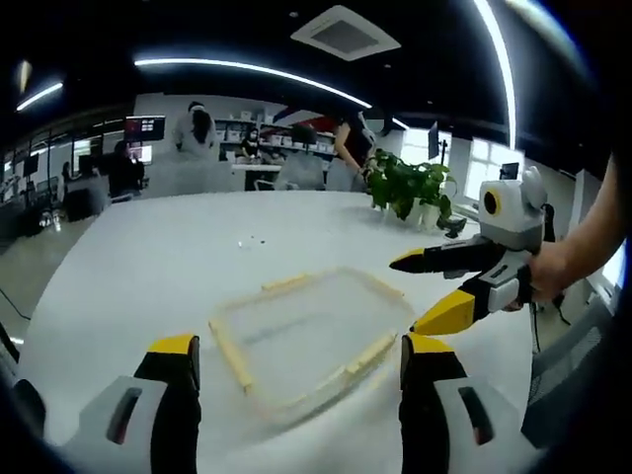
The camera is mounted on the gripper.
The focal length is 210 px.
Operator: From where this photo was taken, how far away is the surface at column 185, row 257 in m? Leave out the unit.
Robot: 0.35
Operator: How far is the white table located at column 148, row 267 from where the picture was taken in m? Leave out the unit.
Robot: 0.29
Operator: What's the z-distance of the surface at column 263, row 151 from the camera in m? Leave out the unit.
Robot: 4.96
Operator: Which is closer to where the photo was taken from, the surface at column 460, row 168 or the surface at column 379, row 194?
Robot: surface at column 379, row 194
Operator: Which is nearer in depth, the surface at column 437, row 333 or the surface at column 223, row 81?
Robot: surface at column 437, row 333
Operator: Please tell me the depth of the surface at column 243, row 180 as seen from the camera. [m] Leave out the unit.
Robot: 2.81
